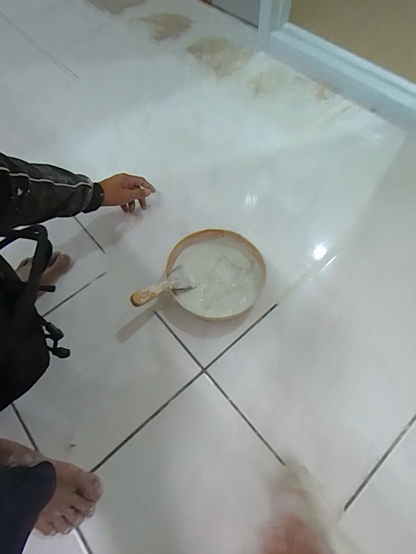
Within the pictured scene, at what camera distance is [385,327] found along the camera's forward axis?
58.3 centimetres

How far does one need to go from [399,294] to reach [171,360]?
483 millimetres

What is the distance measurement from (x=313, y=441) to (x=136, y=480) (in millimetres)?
304

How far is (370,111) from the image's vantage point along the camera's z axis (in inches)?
33.34

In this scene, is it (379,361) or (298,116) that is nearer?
(379,361)

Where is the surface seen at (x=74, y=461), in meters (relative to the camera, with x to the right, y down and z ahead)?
(-0.223, 0.309, 0.499)

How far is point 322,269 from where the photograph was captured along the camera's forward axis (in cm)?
68.2

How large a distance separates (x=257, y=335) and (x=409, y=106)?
73.4 cm

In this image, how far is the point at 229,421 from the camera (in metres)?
0.528

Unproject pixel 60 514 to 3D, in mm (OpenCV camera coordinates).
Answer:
(-224, 363, 455)

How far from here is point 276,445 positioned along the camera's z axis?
0.504 meters

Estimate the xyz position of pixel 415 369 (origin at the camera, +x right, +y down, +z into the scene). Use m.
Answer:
(0.381, 0.170, 0.548)

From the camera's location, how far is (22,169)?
1.481ft

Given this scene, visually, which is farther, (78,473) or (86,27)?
(86,27)

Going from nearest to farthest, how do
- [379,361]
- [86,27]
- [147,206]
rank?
1. [379,361]
2. [147,206]
3. [86,27]

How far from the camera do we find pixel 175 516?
1.543ft

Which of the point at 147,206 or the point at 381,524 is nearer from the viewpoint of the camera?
the point at 381,524

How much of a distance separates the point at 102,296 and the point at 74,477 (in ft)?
1.028

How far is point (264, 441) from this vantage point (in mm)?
507

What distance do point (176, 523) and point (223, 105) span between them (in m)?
1.062

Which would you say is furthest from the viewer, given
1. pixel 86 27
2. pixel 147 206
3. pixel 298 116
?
pixel 86 27

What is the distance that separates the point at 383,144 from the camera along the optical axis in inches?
33.63

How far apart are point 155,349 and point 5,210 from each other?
1.122 feet
